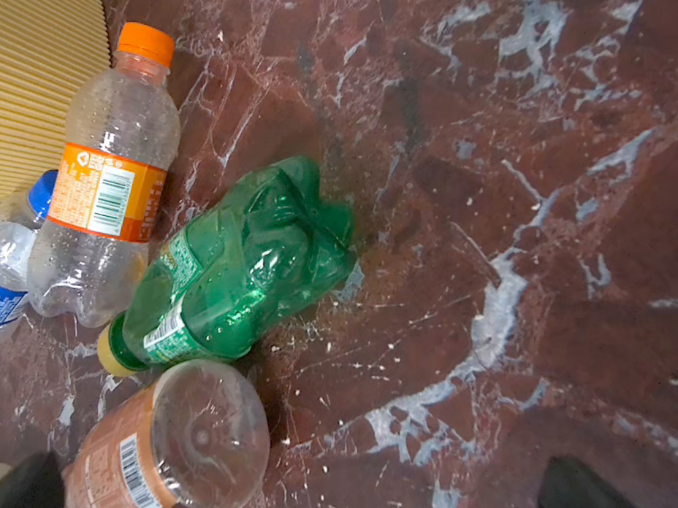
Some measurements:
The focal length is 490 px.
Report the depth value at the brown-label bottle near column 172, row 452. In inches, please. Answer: about 7.3 in
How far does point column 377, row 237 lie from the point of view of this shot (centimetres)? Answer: about 21.5 cm
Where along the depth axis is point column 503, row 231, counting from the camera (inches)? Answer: about 7.4 in
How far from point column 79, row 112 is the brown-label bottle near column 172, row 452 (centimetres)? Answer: about 16.8 cm
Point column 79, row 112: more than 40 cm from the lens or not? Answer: no
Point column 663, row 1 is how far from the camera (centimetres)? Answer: about 16.6 cm
